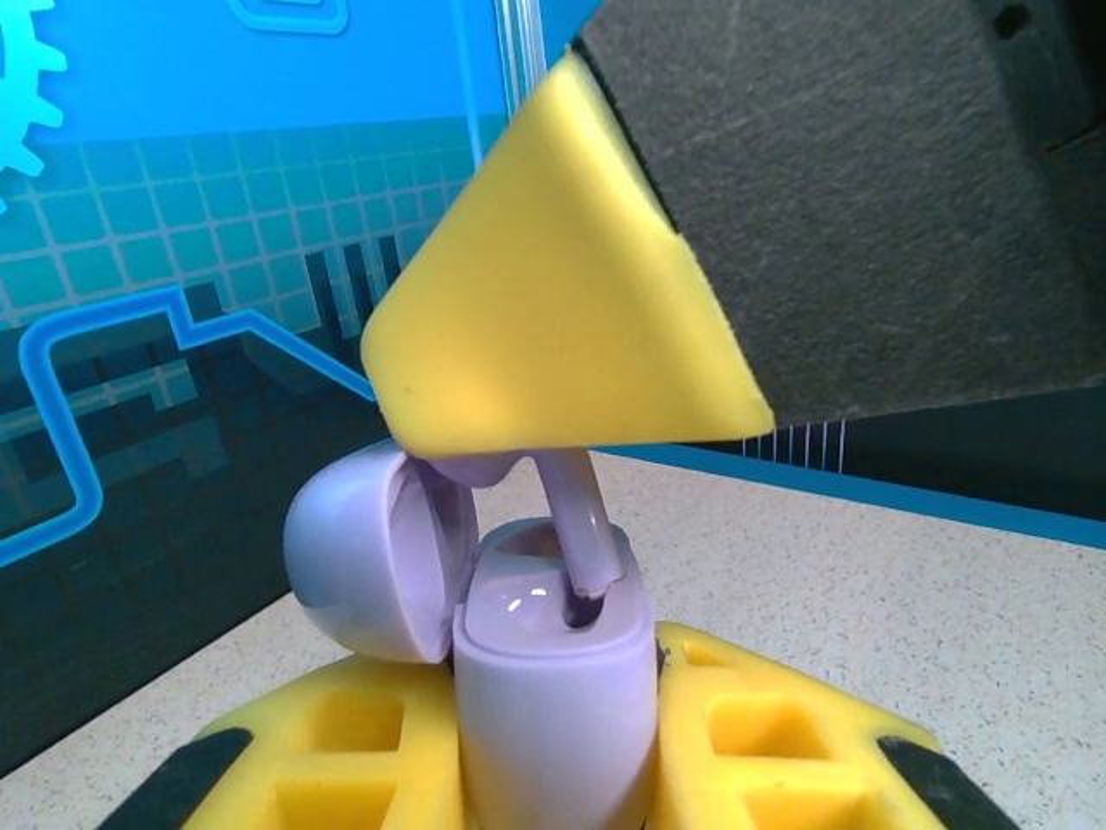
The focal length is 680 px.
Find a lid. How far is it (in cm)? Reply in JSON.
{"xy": [382, 531], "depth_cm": 6.8}
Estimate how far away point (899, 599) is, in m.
0.528
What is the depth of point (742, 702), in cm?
7.6
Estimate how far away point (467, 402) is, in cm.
6.7
